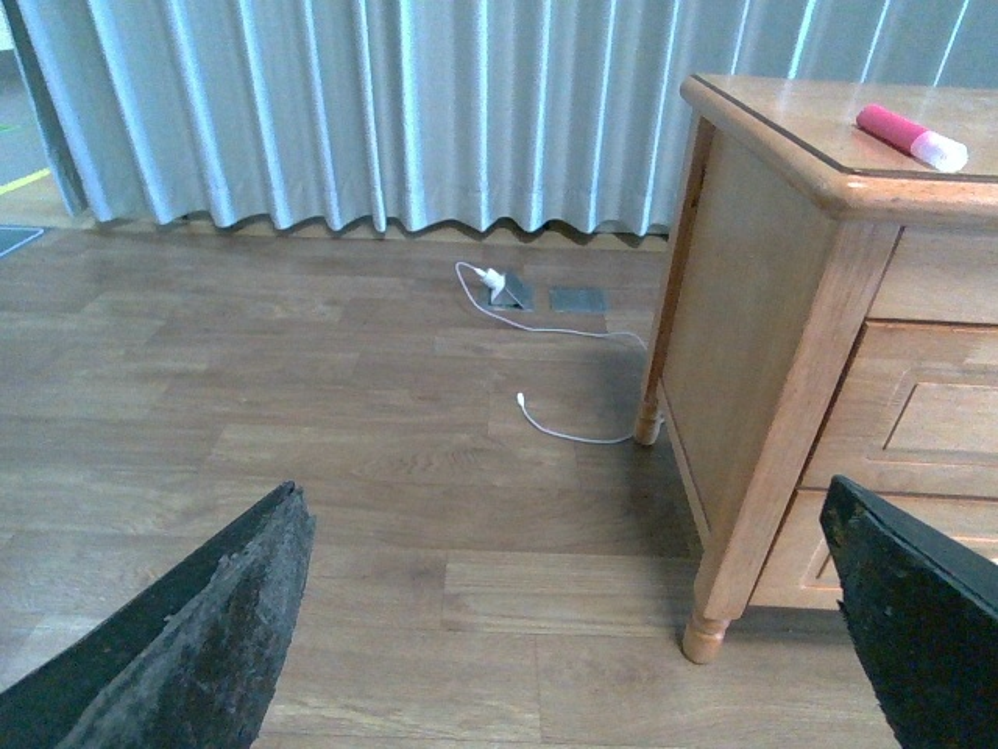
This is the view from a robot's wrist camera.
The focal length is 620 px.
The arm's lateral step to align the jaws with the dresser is twenty-one centimetres right.
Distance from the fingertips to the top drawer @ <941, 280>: forty-one centimetres.
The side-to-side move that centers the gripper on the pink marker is twenty-five centimetres right.
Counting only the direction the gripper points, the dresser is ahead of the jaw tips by thirty centimetres.
